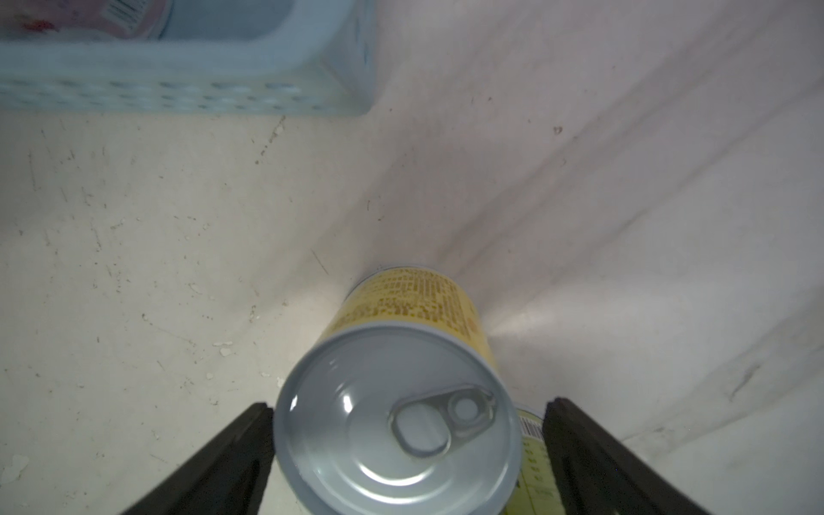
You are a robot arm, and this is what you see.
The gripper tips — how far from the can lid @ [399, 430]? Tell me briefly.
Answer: The can lid @ [399, 430] sits 7 millimetres from the gripper's fingertips.
